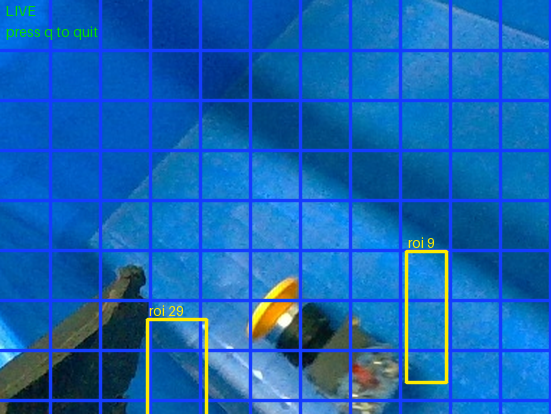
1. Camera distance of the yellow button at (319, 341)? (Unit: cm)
29.1 centimeters
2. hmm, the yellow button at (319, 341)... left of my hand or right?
Left
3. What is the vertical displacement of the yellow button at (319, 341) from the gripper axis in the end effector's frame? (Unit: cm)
15.3 centimeters down
